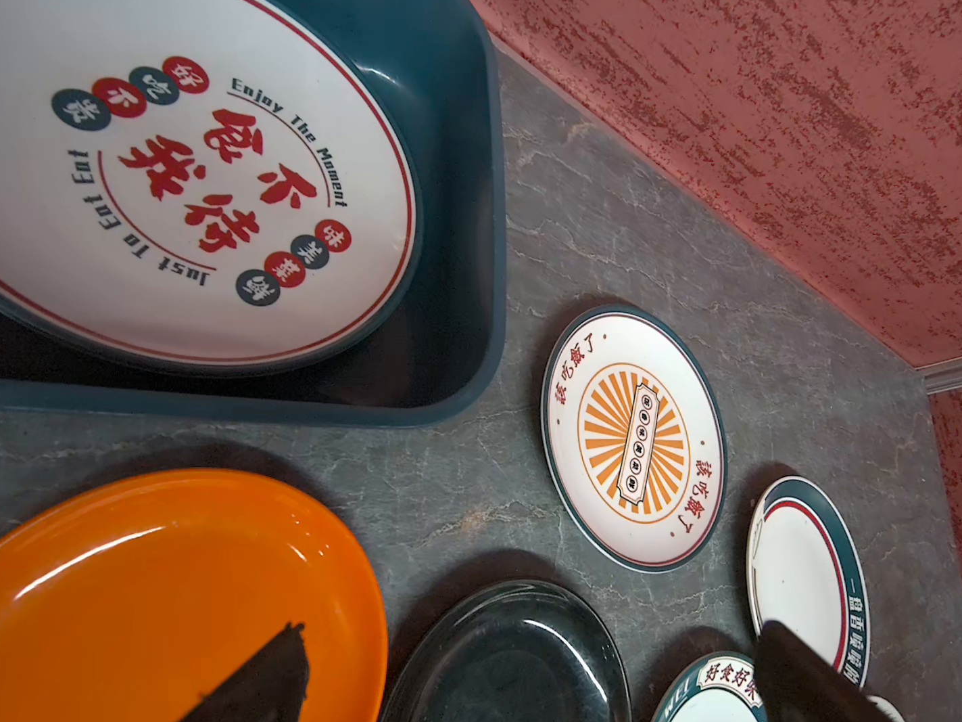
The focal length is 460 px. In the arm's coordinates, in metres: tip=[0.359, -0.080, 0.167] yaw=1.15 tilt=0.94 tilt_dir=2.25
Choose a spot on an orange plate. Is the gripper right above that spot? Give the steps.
Orange plate: at (132, 620)
Going straight down, the gripper lands at: (360, 605)
Offset right in the picture ≈ -0.081 m
Offset up in the picture ≈ -0.002 m
Picture right, in the arm's axes = (cos(yaw), sin(yaw)) = (cos(1.15), sin(1.15)) = (0.408, 0.913)
Picture up, in the arm's axes = (-sin(yaw), cos(yaw)) = (-0.913, 0.408)
Move = offset right × picture right + offset up × picture up = -0.081 × (0.408, 0.913) + (-0.002) × (-0.913, 0.408) = (-0.031, -0.075) m
New position = tip + move = (0.359, -0.080) + (-0.031, -0.075) = (0.328, -0.155) m
Distance to move = √((-0.031)² + (-0.075)²) = 0.081 m
Lined up (within 0.02 m)? 0.081 ≥ 0.02, so no
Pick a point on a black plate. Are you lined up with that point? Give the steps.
Black plate: at (504, 695)
Going straight down, the gripper lands at: (360, 605)
Offset right in the picture ≈ 0.082 m
Offset up in the picture ≈ -0.046 m
Picture right, in the arm's axes = (cos(yaw), sin(yaw)) = (cos(1.15), sin(1.15)) = (0.408, 0.913)
Picture up, in the arm's axes = (-sin(yaw), cos(yaw)) = (-0.913, 0.408)
Move = offset right × picture right + offset up × picture up = 0.082 × (0.408, 0.913) + (-0.046) × (-0.913, 0.408) = (0.075, 0.056) m
New position = tip + move = (0.359, -0.080) + (0.075, 0.056) = (0.434, -0.024) m
Distance to move = √(0.075² + 0.056²) = 0.094 m
Lined up (within 0.02 m)? 0.094 ≥ 0.02, so no
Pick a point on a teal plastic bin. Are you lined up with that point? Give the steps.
Teal plastic bin: at (462, 268)
Going straight down, the gripper lands at: (360, 605)
Offset right in the picture ≈ 0.029 m
Offset up in the picture ≈ 0.159 m
Picture right, in the arm's axes = (cos(yaw), sin(yaw)) = (cos(1.15), sin(1.15)) = (0.408, 0.913)
Picture up, in the arm's axes = (-sin(yaw), cos(yaw)) = (-0.913, 0.408)
Move = offset right × picture right + offset up × picture up = 0.029 × (0.408, 0.913) + 0.159 × (-0.913, 0.408) = (-0.133, 0.091) m
New position = tip + move = (0.359, -0.080) + (-0.133, 0.091) = (0.226, 0.011) m
Distance to move = √((-0.133)² + 0.091²) = 0.161 m
Lined up (within 0.02 m)? 0.161 ≥ 0.02, so no
